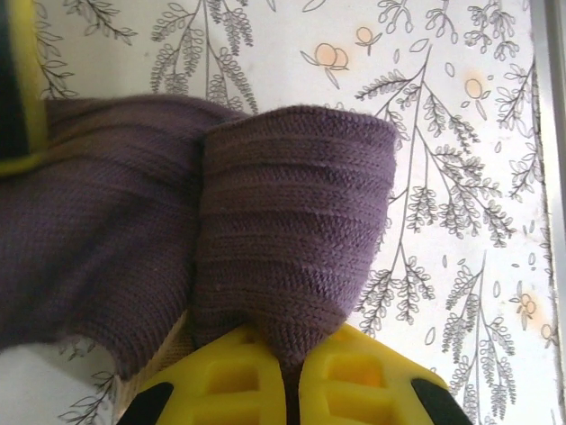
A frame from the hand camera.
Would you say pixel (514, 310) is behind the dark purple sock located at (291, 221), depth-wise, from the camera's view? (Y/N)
Y
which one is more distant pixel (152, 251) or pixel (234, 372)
pixel (152, 251)
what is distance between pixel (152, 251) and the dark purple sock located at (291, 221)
41 mm
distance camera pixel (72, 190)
84 mm
